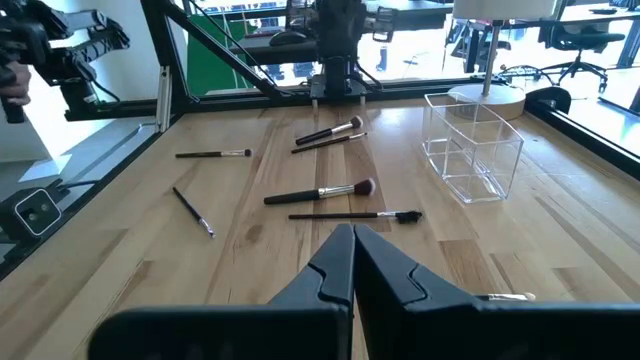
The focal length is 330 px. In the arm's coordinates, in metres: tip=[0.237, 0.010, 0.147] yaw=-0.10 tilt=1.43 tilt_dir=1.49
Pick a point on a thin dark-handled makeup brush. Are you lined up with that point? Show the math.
Thin dark-handled makeup brush: pixel (407, 216)
Going straight down, the gripper lands: below the picture
Gap right in the picture: about 0.067 m
Gap up in the picture: about 0.216 m
Picture right, in the arm's axes = (cos(yaw), sin(yaw)) = (cos(-0.10), sin(-0.10)) = (0.995, -0.100)
Picture up, in the arm's axes = (-sin(yaw), cos(yaw)) = (0.100, 0.995)
Move = gap right * picture right + gap up * picture up = 0.067 * (0.995, -0.100) + 0.216 * (0.100, 0.995) = (0.088, 0.208) m
Goal = tip + move = (0.237, 0.010) + (0.088, 0.208) = (0.325, 0.218) m
Length of the move = sqrt(0.088^2 + 0.208^2) = 0.226 m
Lined up (within 0.02 m)? 0.226 >= 0.02, so no
